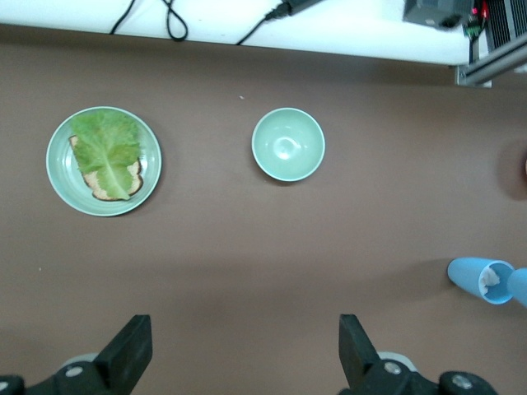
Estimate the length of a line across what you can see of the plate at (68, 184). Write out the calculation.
Physical size ≈ 19.8 cm
Edge pixels: (46, 161), (160, 161)
Apparent size = 160 - 46 = 114 px
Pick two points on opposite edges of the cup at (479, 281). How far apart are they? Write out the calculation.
Physical size ≈ 7.5 cm
Edge pixels: (477, 296), (483, 257)
Apparent size = √((483 - 477)² + (296 - 257)²) = 39 px
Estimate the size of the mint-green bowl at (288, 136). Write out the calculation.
Physical size ≈ 13.6 cm
Edge pixels: (288, 108), (288, 181)
Apparent size = 181 - 108 = 73 px
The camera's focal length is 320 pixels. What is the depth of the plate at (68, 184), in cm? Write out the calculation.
Distance from the camera = focal length · physical size / apparent size = 320 · 19.8 / 114 = 55.6 cm
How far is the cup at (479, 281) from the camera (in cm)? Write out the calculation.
Distance from the camera = focal length · physical size / apparent size = 320 · 7.5 / 39 = 61.5 cm
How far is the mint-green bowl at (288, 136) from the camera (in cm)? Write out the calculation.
Distance from the camera = focal length · physical size / apparent size = 320 · 13.6 / 73 = 59.6 cm
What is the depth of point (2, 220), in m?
0.579
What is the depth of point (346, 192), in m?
0.649
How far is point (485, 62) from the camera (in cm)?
62.0
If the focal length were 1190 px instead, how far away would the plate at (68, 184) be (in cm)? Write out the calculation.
Distance from the camera = focal length · physical size / apparent size = 1190 · 19.8 / 114 = 206.7 cm
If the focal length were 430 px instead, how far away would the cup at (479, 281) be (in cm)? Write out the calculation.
Distance from the camera = focal length · physical size / apparent size = 430 · 7.5 / 39 = 82.7 cm
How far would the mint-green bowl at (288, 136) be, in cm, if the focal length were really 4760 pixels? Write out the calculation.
Distance from the camera = focal length · physical size / apparent size = 4760 · 13.6 / 73 = 886.8 cm
